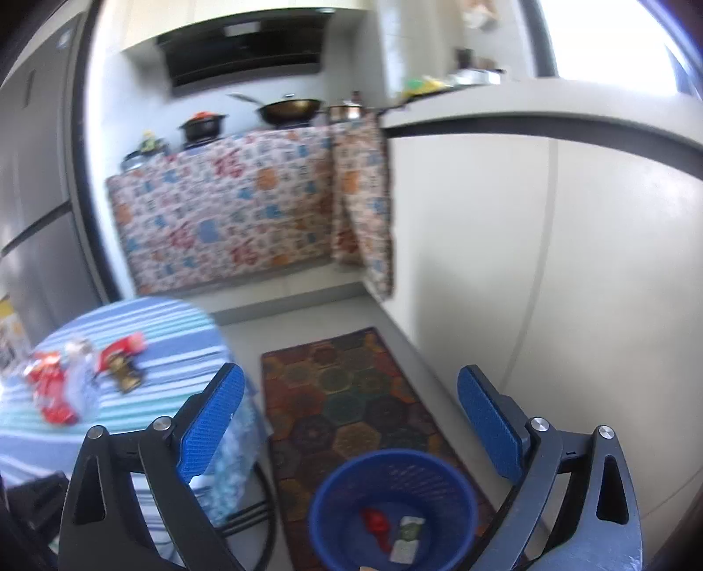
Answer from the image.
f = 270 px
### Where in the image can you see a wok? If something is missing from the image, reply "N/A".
<292, 110>

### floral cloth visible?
yes

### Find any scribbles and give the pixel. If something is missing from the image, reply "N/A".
N/A

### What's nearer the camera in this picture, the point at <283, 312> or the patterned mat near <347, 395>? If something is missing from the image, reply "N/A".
It's the patterned mat near <347, 395>.

